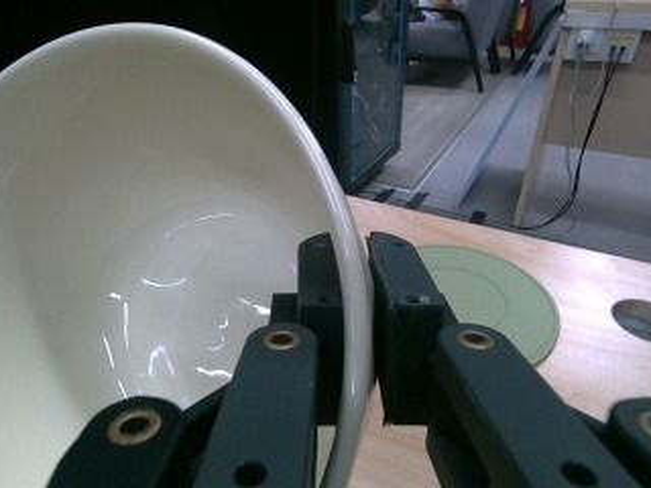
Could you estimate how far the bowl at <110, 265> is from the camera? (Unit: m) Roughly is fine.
0.17
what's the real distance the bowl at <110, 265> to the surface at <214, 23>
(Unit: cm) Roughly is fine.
117
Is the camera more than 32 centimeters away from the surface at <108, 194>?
No
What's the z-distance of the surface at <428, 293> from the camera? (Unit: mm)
77
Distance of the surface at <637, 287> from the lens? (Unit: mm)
381
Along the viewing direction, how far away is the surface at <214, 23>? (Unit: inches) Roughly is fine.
46
